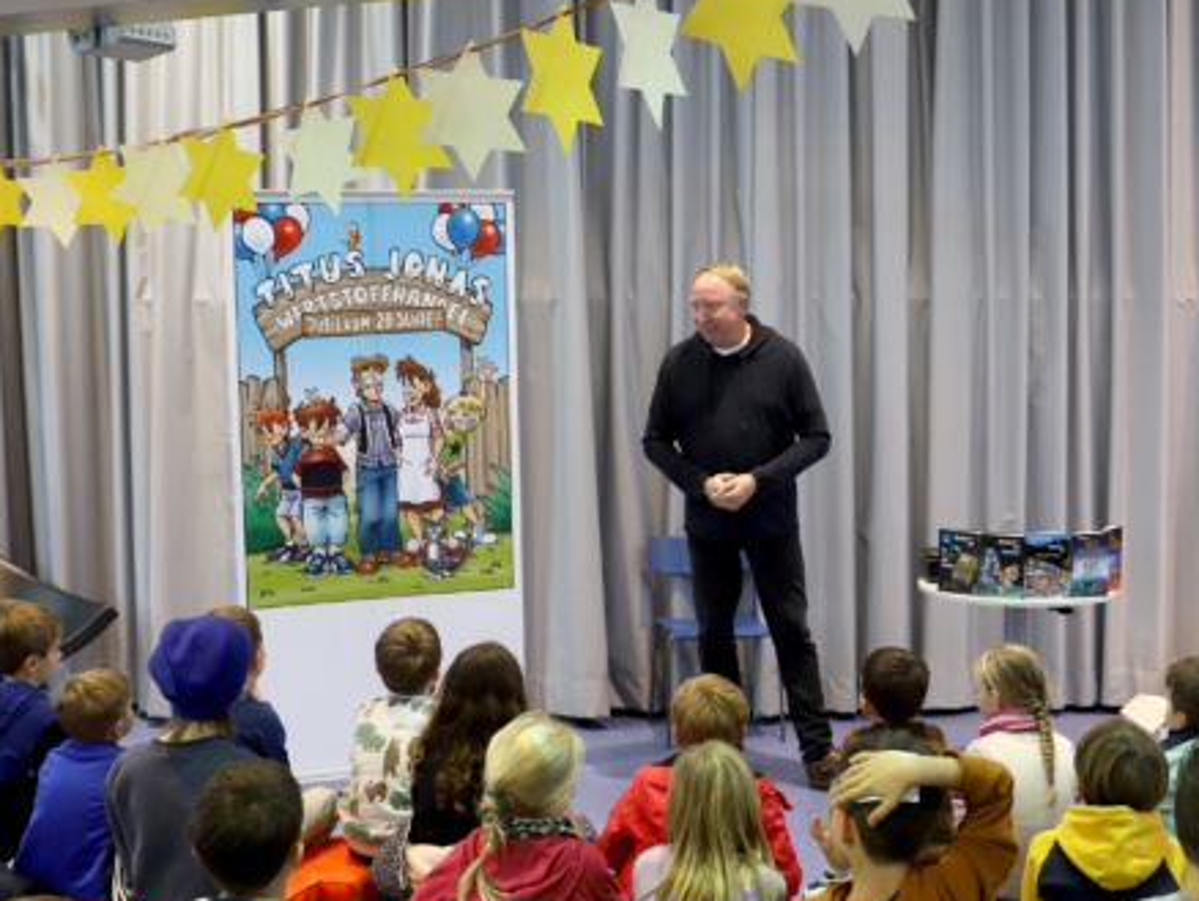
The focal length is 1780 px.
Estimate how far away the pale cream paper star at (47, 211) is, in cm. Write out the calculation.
Opposite edges: (62, 168), (62, 246)
True span ≈ 20.4 cm
Span in pixels = 246 − 168 = 78 px
Distance from the camera = focal length × true span / span in pixels = 1780 × 20.4 / 78 = 465.5 cm
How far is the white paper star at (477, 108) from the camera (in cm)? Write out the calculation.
Opposite edges: (472, 52), (472, 179)
True span ≈ 25.1 cm
Span in pixels = 179 − 52 = 127 px
Distance from the camera = focal length × true span / span in pixels = 1780 × 25.1 / 127 = 351.8 cm
